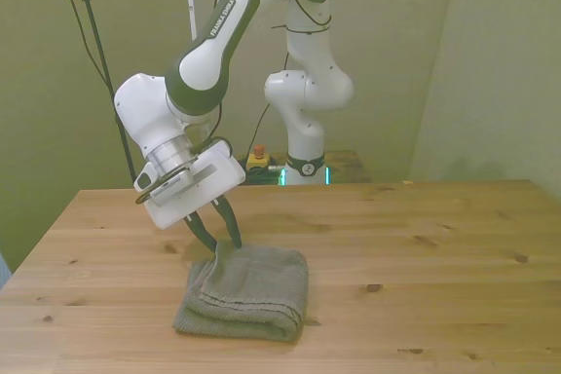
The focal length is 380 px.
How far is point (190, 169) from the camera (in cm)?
67.1
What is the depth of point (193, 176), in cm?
67.6
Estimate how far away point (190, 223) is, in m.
0.711
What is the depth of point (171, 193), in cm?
69.9
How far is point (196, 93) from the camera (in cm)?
58.3
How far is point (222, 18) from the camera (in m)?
0.615
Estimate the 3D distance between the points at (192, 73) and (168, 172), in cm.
17.0
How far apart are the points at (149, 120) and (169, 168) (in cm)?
8.6
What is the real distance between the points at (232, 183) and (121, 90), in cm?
24.3
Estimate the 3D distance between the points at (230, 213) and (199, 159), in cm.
11.2
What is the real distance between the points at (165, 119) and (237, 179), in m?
0.162
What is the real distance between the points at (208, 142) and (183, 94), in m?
0.099
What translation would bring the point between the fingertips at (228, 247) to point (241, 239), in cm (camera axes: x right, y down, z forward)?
2.4, -1.7, -1.3
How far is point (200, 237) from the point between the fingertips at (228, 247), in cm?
5.6
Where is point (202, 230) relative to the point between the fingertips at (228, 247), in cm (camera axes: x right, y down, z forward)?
-4.9, -3.3, 0.0
